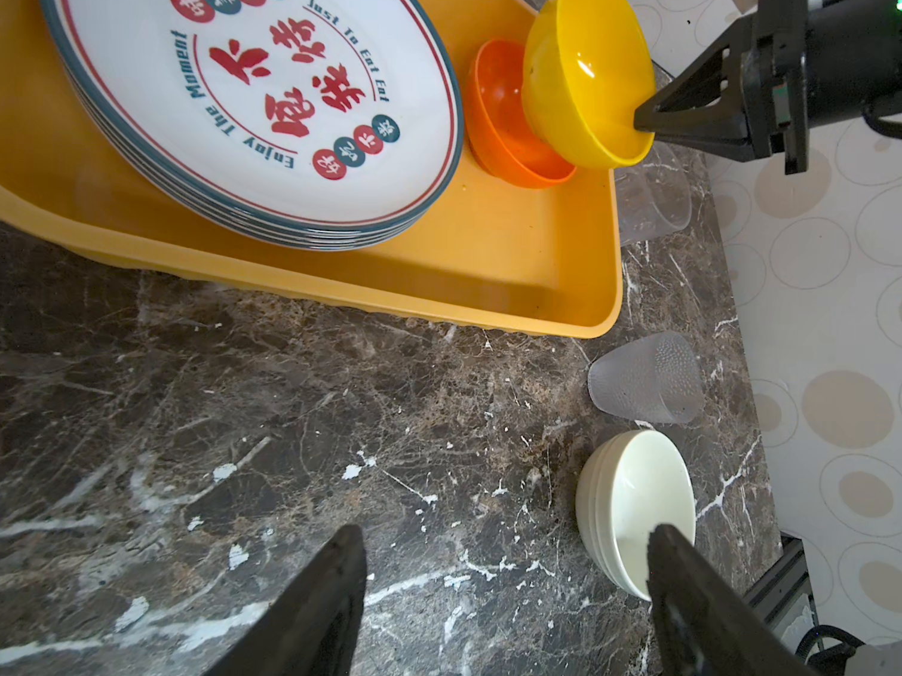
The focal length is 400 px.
1. To move the off-white bowl at (632, 493) to the centre of the picture, should it be slid right or left?
1) right 2) left
2
2. To get the frosted cup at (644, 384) out of the picture by the shortest sideways route, do I slide it left or right?
1) left 2) right
2
3. If this photo were rotated 360 degrees, which side would the frosted cup be on, left or right?
1) right 2) left
1
